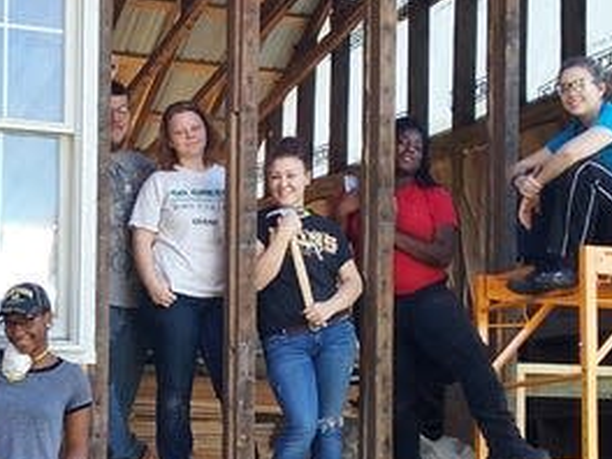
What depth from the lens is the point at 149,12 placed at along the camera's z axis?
1184 centimetres

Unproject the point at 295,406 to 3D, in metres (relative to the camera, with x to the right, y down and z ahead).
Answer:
(-0.04, 0.74, 7.22)

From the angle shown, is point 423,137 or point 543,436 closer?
point 423,137

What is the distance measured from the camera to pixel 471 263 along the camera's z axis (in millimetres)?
11830

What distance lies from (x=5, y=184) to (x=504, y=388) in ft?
7.98

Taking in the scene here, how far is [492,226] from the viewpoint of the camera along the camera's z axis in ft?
27.4

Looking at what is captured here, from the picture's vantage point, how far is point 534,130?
11790 mm

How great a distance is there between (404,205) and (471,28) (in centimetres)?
434

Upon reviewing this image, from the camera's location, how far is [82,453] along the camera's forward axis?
6.62 m

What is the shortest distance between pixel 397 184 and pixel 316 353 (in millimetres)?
1126

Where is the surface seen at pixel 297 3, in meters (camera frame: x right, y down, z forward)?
(-0.07, -1.60, 12.47)

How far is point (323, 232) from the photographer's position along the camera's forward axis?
299 inches

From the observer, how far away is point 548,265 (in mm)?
7602

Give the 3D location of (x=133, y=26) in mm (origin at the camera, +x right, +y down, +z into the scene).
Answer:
(-1184, -1394, 11899)

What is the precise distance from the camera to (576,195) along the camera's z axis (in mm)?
7477

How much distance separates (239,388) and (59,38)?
65.1 inches

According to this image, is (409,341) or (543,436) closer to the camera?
(409,341)

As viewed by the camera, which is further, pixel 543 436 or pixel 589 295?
pixel 543 436

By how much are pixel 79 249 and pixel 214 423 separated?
1367 millimetres

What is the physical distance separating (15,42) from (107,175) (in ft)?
2.19

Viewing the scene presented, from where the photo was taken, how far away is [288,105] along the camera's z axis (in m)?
13.8
